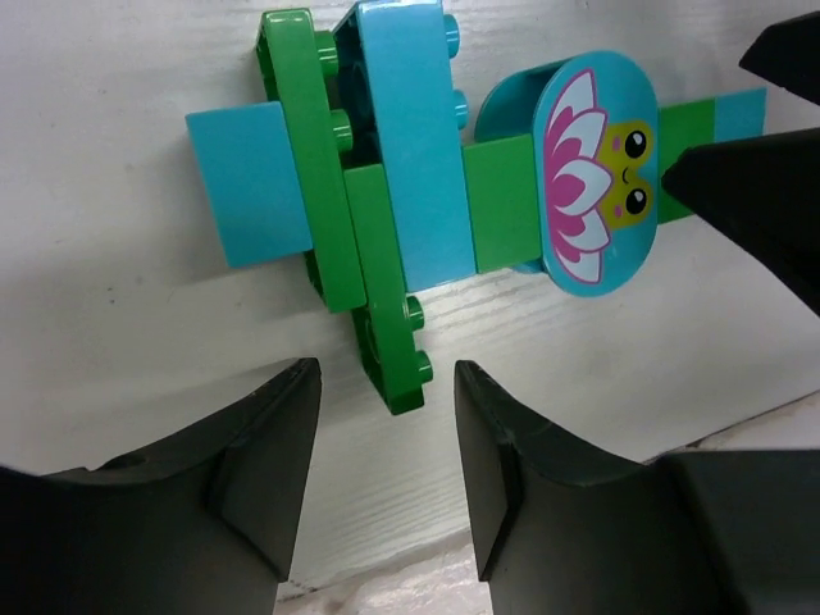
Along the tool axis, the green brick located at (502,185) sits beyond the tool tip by 2.0cm.
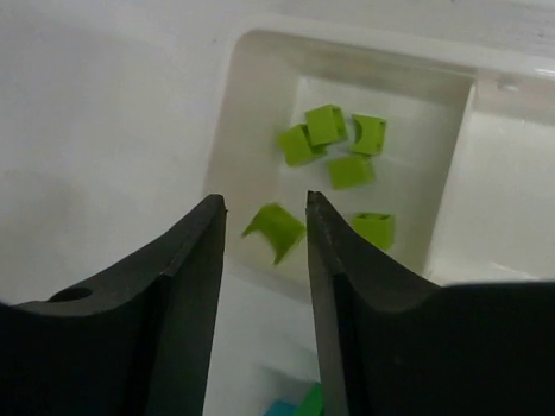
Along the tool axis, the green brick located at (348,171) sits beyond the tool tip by 4.1cm.
